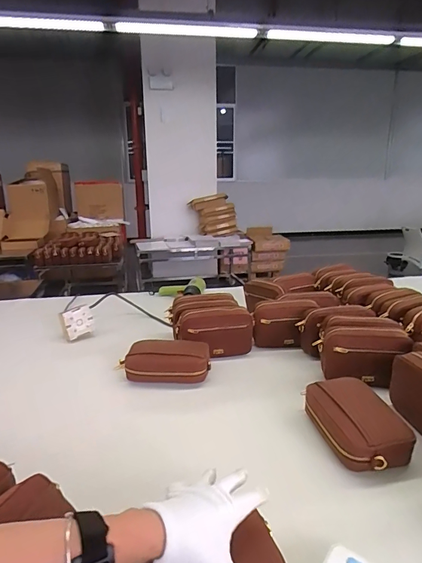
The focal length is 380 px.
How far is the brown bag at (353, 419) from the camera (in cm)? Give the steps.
Opposite edges: (316, 381), (401, 467)
True size ≈ 21.8 cm
Size in pixels = √((401 − 316)² + (467 − 381)²) = 121 px
Distance from the camera = focal length × true size ÷ size in pixels = 380 × 21.8 ÷ 121 = 68.5 cm
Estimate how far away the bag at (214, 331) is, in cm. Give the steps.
Opposite edges: (173, 335), (253, 330)
True size ≈ 21.0 cm
Size in pixels = √((253 − 173)² + (335 − 330)²) = 80 px
Distance from the camera = focal length × true size ÷ size in pixels = 380 × 21.0 ÷ 80 = 99.8 cm
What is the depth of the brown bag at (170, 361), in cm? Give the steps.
Opposite edges: (120, 362), (210, 363)
True size ≈ 21.5 cm
Size in pixels = √((210 − 120)² + (363 − 362)²) = 90 px
Distance from the camera = focal length × true size ÷ size in pixels = 380 × 21.5 ÷ 90 = 90.8 cm
